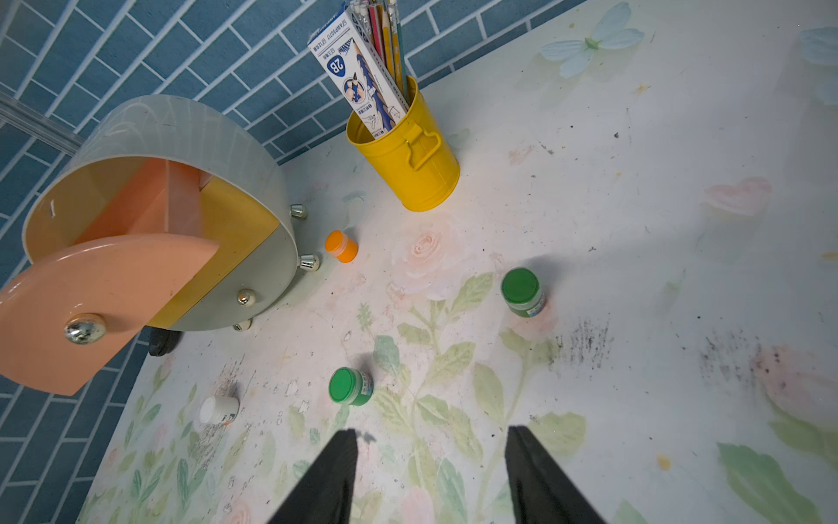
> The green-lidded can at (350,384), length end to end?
Approx. 1.8 inches
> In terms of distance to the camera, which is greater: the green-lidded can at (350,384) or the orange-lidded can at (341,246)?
The orange-lidded can
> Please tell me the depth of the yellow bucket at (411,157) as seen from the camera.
Approx. 12.8 inches
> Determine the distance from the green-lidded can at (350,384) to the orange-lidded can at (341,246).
Approx. 7.1 inches
